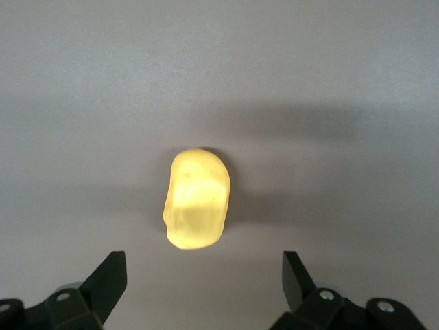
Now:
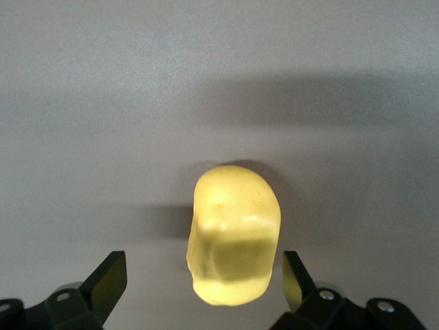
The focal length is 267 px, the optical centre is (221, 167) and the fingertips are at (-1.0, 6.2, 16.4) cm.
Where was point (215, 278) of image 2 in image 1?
[184, 227]
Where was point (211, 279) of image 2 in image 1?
[181, 228]
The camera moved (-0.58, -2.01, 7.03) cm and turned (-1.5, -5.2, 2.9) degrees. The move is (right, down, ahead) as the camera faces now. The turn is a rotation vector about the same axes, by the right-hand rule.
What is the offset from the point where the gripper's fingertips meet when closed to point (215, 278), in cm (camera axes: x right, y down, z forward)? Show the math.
Same point in image 1: (184, 227)
Lens distortion: small
Corrected for the turn = (184, 227) rotated by (1.5, 5.2, -2.9) degrees = (211, 220)
Disparity in y = 220 - 278 = -58 px
Pixels from centre = 220 - 167 = 53 px
Depth = (focal length * move down - pixels from centre * move ahead) / disparity = (267 * (-2.01) - 53 * 7.03) / (-58) = (-536.67 - 372.59) / (-58) = -909.26 / (-58) = 15.7 cm
Right of the camera = (x - centre x) * depth / focal length = (215 - 221) * 15.7 / 267 = -0.4 cm
Down from the camera = (y - centre y) * depth / focal length = (278 - 167) * 15.7 / 267 = 6.5 cm
From the fingertips = (right, down, depth) - fingertips = (-0.4, 6.5, 15.7) - (-1.0, 6.2, 16.4) = (0.6, 0.3, -0.7) cm
Is that point where the fingertips would close? yes
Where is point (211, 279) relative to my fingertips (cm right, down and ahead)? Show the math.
Same point in image 1: (181, 228)
Lens distortion: small
Corrected for the turn = (181, 228) rotated by (1.5, 5.2, -2.9) degrees = (209, 221)
Disparity in y = 221 - 279 = -58 px
Pixels from centre = 221 - 167 = 54 px
Depth = (focal length * move down - pixels from centre * move ahead) / disparity = (267 * (-2.01) - 54 * 7.03) / (-58) = (-536.67 - 379.62) / (-58) = -916.29 / (-58) = 15.8 cm
Right of the camera = (x - centre x) * depth / focal length = (211 - 221) * 15.8 / 267 = -0.6 cm
Down from the camera = (y - centre y) * depth / focal length = (279 - 167) * 15.8 / 267 = 6.6 cm
From the fingertips = (right, down, depth) - fingertips = (-0.6, 6.6, 15.8) - (-1.0, 6.2, 16.4) = (0.4, 0.4, -0.6) cm
Is that point where the fingertips would close? yes
